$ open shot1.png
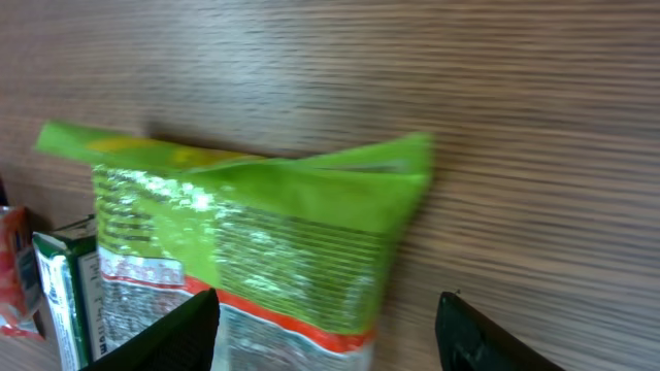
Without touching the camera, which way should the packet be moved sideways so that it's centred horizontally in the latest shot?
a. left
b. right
b
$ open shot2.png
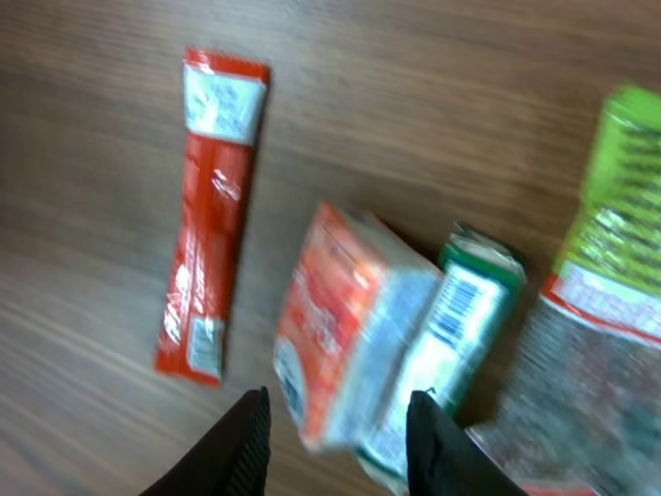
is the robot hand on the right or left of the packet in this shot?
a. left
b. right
b
